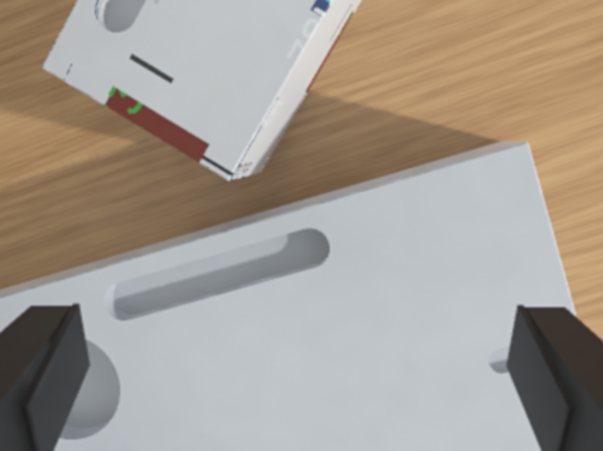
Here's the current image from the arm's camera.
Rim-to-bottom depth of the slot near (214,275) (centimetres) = 0.7
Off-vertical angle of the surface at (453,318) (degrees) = 90
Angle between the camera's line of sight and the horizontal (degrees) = 81
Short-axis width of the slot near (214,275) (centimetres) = 1.2
